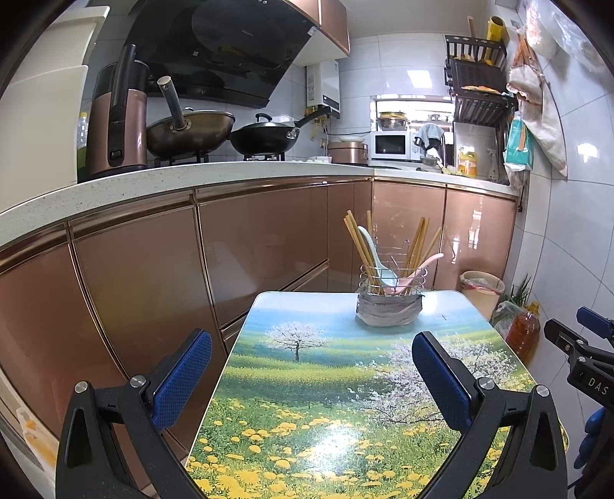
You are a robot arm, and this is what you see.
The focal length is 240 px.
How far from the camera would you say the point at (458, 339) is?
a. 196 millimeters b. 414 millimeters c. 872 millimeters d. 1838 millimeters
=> b
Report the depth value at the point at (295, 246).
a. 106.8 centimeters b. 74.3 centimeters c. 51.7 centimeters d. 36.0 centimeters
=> b
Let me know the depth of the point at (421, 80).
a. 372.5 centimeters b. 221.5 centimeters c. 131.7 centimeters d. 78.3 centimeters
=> c
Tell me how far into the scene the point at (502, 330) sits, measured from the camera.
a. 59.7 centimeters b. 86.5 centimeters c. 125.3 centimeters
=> b
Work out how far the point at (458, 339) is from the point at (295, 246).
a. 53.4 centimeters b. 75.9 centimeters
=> a
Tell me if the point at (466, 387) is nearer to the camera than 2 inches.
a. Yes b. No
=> b
